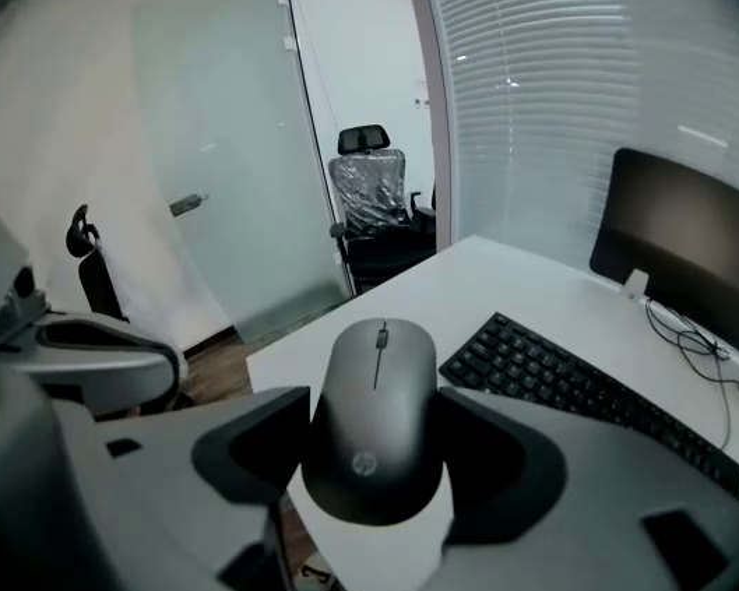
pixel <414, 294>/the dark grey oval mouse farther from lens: pixel <414, 294>
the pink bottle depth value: not visible
